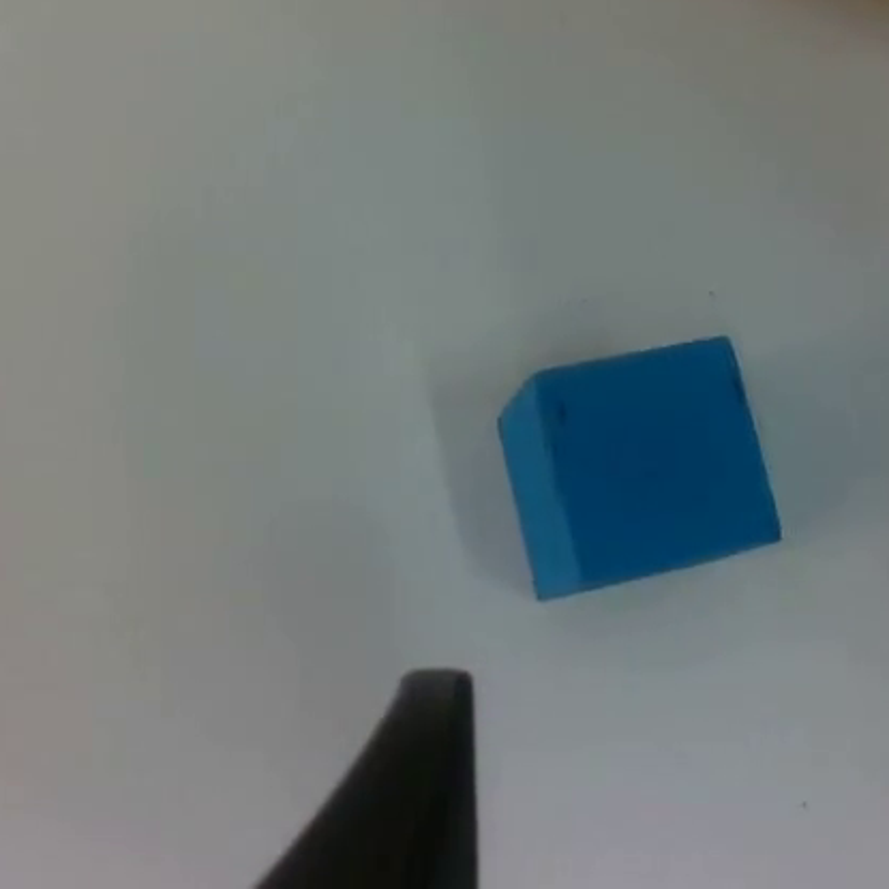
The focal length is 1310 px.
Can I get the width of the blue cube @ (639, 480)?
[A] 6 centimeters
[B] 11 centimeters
A
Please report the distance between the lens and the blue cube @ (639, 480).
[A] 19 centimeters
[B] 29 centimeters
B
